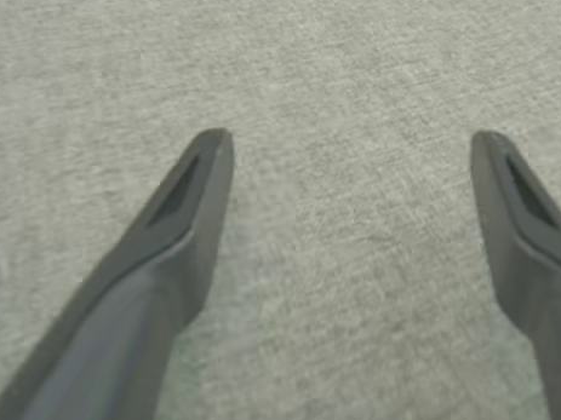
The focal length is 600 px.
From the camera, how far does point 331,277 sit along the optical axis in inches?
4.09

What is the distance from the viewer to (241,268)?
4.11 inches

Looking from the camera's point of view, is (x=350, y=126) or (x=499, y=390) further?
(x=350, y=126)

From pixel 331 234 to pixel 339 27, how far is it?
70 mm

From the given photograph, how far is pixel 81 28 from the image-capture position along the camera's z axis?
14.7 centimetres

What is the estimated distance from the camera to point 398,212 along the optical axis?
11.4 centimetres

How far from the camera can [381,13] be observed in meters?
0.160

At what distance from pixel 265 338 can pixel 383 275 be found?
0.023m

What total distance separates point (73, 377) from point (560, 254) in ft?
0.203

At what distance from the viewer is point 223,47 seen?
0.474 feet

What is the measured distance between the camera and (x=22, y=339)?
9.5 cm

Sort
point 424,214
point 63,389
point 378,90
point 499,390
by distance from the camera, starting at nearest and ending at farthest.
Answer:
point 63,389 < point 499,390 < point 424,214 < point 378,90

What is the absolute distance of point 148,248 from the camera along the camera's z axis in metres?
0.082

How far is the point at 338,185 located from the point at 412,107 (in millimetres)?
31

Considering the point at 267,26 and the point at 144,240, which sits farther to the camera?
the point at 267,26

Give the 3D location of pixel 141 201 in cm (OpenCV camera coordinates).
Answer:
(-2.5, -0.2, 11.2)

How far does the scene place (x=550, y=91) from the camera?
0.461ft

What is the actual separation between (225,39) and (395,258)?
0.243 feet

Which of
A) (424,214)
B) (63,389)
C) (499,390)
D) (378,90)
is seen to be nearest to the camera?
(63,389)

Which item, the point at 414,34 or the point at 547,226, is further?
the point at 414,34

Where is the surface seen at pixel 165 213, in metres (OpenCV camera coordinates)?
(-0.017, 0.000, 0.091)

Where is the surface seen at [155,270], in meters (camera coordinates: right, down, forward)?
(-0.016, 0.008, 0.080)

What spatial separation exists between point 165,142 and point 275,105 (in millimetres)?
26
